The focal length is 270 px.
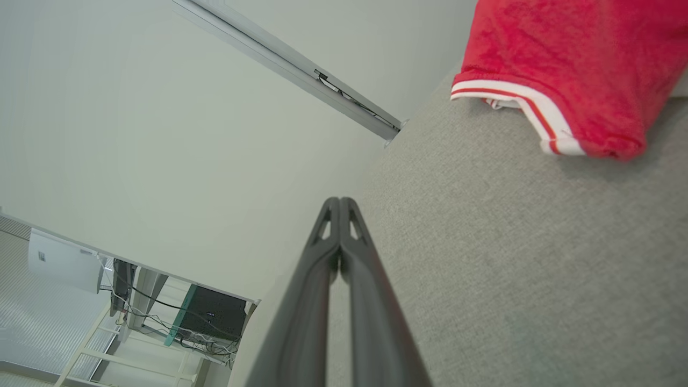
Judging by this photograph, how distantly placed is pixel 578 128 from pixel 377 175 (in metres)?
0.273

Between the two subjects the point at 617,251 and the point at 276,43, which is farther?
the point at 276,43

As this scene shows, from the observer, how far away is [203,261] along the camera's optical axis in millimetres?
1076

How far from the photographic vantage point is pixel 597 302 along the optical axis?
121 mm

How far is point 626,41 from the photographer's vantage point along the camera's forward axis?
0.377 ft

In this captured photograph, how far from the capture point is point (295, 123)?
0.705 m

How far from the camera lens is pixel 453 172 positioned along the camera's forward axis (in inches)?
9.61

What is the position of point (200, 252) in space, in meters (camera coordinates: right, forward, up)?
(-0.566, 1.041, -0.245)

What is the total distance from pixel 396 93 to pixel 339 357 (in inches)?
23.00

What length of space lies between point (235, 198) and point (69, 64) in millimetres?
526

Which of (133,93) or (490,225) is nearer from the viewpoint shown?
(490,225)

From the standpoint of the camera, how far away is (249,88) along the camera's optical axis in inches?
25.60

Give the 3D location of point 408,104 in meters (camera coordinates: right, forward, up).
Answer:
(0.168, 0.671, 0.223)

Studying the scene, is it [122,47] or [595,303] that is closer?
[595,303]

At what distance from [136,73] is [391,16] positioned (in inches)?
24.25

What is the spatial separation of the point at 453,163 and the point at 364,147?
1.665 feet

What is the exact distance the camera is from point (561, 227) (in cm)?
14.8

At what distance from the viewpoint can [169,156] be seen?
767 mm

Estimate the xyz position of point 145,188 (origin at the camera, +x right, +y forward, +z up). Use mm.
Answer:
(-638, 839, 10)

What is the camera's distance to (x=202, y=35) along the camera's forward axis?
576 millimetres

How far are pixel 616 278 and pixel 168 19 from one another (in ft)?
2.586

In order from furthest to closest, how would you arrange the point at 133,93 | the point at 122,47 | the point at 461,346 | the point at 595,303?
the point at 133,93
the point at 122,47
the point at 461,346
the point at 595,303

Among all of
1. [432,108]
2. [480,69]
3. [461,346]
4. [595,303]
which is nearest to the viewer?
[595,303]
